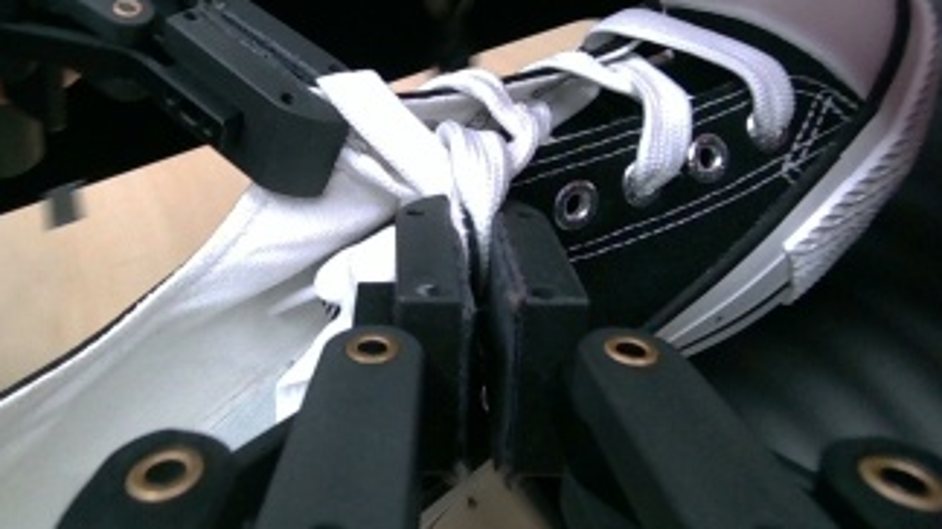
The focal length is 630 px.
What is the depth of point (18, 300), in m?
0.391
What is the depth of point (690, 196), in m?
0.123
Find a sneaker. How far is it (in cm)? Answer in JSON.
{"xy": [710, 196], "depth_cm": 12.3}
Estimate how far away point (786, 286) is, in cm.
13.8
